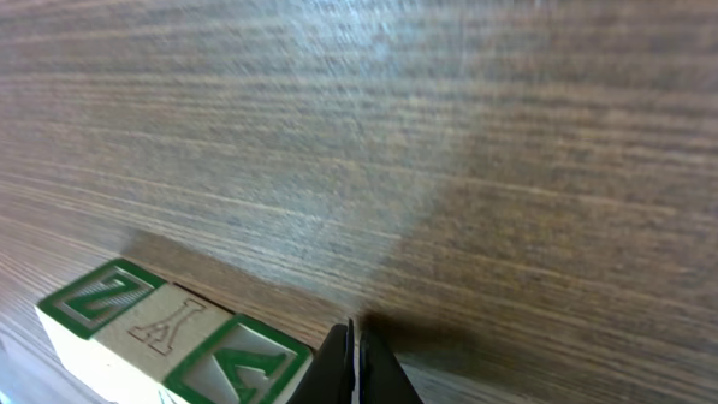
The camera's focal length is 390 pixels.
the spot at (101, 149) depth (from camera):
12 cm
the spot at (504, 73) depth (from camera):
6 cm
the spot at (314, 314) depth (from camera):
10 cm
the spot at (277, 293) depth (from camera):
11 cm
the spot at (84, 101) depth (from camera):
11 cm
the spot at (297, 23) depth (from camera):
7 cm
true distance the spot at (101, 149) to the spot at (312, 146):
8 cm
the spot at (312, 146) camera depth:
8 cm
